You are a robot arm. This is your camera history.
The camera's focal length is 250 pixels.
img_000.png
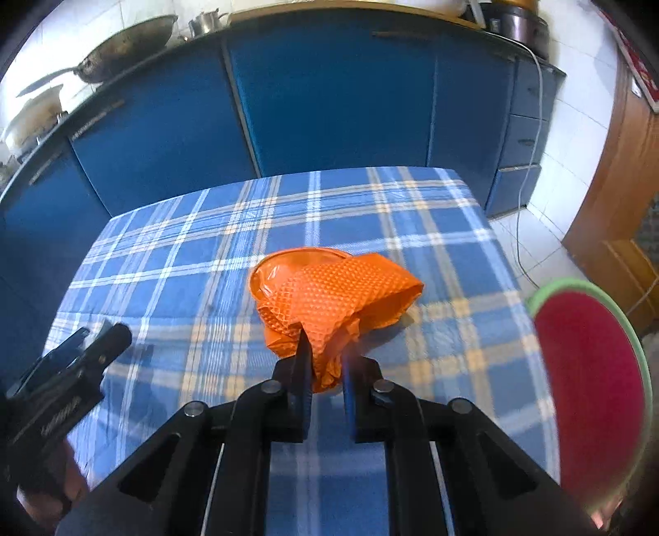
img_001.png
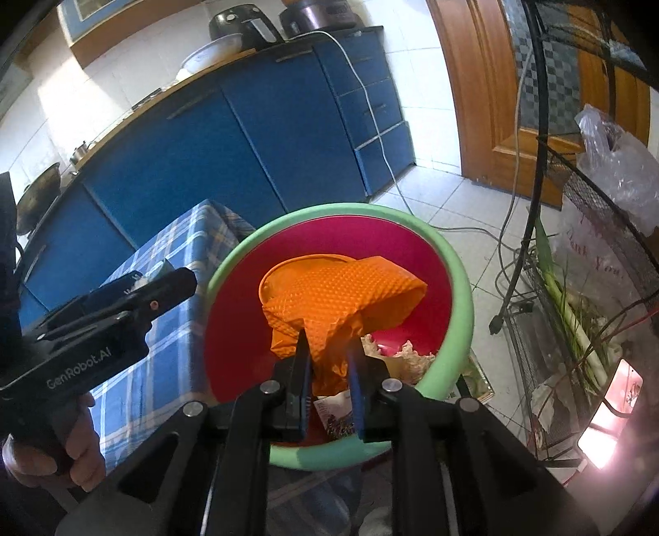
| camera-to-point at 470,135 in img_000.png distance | 605 millimeters |
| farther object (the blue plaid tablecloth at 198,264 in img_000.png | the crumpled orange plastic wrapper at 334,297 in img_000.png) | the blue plaid tablecloth |
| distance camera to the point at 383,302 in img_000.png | 115 millimeters |
